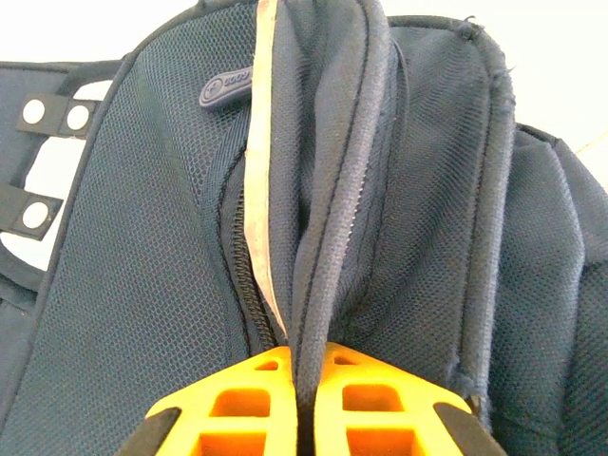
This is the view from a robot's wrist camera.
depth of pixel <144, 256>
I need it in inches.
5.0 inches or so.

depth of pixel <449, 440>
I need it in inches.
2.1 inches or so.

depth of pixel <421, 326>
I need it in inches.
3.4 inches or so.

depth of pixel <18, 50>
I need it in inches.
12.5 inches or so.

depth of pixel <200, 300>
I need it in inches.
4.7 inches or so.

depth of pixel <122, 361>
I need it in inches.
4.8 inches or so.

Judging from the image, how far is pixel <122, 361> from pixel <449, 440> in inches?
I get 4.2 inches.

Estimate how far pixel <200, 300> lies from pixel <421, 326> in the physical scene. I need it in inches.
Around 2.7 inches, point to point.

